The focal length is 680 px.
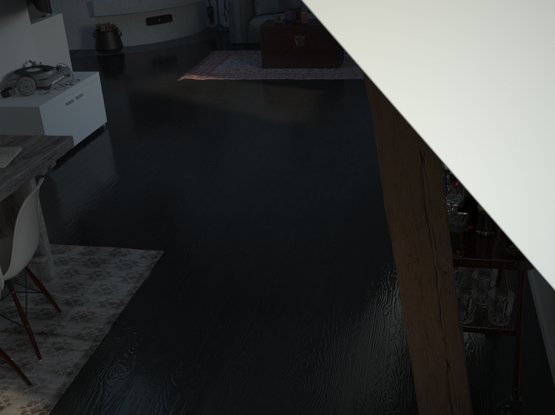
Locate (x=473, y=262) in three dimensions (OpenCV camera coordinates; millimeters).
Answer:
(677, 190, 2358)

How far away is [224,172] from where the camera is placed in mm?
5154

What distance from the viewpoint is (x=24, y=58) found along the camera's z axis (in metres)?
6.06

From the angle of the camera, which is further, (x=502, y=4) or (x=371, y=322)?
(x=371, y=322)

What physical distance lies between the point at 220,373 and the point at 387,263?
125 centimetres

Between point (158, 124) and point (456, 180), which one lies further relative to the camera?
point (158, 124)

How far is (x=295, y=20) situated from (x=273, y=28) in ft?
0.92

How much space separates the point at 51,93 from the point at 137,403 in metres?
3.46

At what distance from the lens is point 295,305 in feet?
11.4

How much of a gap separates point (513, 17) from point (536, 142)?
0.49 ft

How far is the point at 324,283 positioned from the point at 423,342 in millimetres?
1721

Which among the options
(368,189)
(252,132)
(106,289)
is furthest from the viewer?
(252,132)

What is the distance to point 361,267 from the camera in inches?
149

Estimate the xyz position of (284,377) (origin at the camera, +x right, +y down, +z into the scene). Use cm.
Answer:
(3, 74, 296)

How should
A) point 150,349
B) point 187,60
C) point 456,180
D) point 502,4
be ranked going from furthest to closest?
point 187,60, point 150,349, point 456,180, point 502,4

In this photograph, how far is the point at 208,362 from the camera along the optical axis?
121 inches

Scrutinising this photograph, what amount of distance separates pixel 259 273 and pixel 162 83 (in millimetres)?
4449

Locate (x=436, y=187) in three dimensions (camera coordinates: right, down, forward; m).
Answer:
(0.40, -0.05, 1.72)

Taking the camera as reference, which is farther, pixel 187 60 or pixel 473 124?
pixel 187 60

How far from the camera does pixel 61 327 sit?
11.1 ft

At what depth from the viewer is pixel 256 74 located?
782 centimetres

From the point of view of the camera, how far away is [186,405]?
111 inches

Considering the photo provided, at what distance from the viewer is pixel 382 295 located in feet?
11.5
